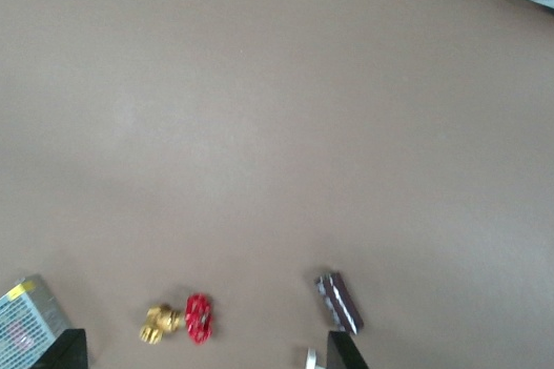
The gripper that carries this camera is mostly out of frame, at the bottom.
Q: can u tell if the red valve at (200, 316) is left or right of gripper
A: left
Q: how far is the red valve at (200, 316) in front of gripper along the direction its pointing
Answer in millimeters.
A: approximately 251 mm
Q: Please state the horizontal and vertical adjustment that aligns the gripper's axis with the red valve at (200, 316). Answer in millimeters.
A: left 23 mm and down 82 mm
